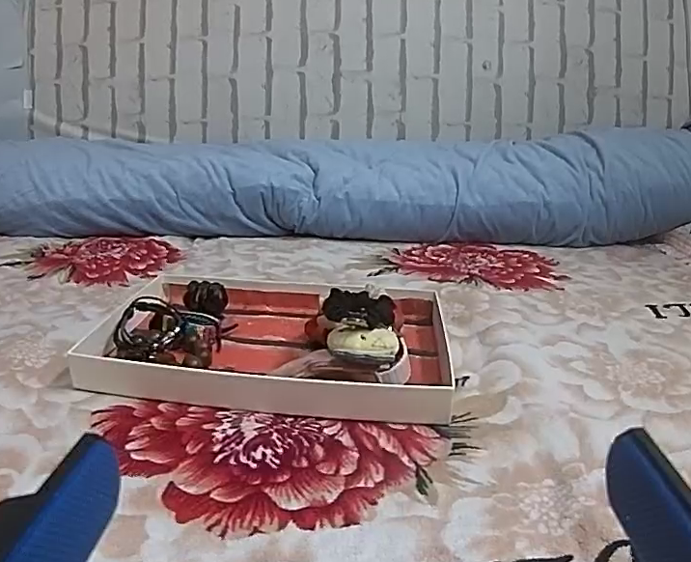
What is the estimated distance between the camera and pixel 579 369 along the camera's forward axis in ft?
1.779

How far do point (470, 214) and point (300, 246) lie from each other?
0.296 metres

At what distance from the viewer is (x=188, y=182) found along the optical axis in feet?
3.360

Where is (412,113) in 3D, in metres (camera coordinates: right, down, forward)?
(0.162, -0.406, 1.401)

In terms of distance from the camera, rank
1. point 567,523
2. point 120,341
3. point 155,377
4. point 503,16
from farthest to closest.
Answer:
point 503,16 → point 120,341 → point 155,377 → point 567,523

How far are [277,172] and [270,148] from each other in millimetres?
126

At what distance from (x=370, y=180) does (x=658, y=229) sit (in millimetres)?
544

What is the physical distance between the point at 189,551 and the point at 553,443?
0.900ft

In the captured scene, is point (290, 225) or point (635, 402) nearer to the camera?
point (635, 402)

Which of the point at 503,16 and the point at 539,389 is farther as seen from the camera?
the point at 503,16

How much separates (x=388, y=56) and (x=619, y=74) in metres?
0.607

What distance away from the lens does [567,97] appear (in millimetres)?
1383

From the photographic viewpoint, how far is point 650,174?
97.3 centimetres

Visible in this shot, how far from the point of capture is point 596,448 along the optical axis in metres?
0.408

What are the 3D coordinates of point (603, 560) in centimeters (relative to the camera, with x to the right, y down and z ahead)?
(14.8, 16.3, 29.4)

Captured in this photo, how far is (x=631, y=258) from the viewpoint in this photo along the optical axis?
960mm

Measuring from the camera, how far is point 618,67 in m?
1.355

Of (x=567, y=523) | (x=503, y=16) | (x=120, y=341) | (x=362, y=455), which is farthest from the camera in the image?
(x=503, y=16)

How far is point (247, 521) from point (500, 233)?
2.552 ft

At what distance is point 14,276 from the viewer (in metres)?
0.795

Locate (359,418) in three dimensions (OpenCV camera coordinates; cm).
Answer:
(1.1, 11.0, 46.7)

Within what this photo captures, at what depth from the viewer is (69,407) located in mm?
451

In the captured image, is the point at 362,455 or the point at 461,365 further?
the point at 461,365
